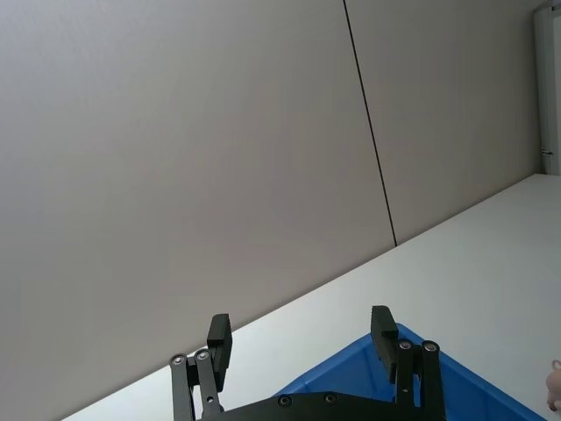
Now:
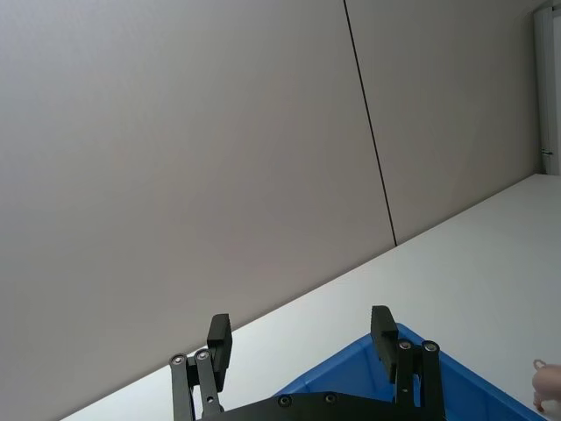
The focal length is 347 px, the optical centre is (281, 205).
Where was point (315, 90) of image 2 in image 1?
[315, 91]
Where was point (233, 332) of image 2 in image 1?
[233, 332]
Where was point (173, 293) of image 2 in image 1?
[173, 293]
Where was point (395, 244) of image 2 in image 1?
[395, 244]
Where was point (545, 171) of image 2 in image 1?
[545, 171]
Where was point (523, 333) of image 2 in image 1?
[523, 333]
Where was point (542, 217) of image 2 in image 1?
[542, 217]
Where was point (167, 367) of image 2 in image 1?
[168, 367]
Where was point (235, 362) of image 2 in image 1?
[235, 362]
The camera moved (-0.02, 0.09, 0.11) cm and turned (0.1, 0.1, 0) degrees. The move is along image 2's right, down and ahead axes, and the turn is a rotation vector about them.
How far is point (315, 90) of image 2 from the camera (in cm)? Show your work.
Match in image 1: (315, 91)
Lens distortion: small
Without the rotation = (315, 91) rotated by (-0.1, -0.1, 0) degrees = (314, 92)
Disparity in y = 92 - 90 = 2 px, too small to triangulate
Depth ≈ 55.7 cm
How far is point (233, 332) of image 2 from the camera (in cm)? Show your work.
Match in image 1: (233, 332)
Lens distortion: small
Without the rotation = (233, 332) rotated by (-0.1, -0.1, 0) degrees = (232, 333)
Disparity in x = 232 - 233 = -1 px, too small to triangulate
Depth ≈ 56.0 cm
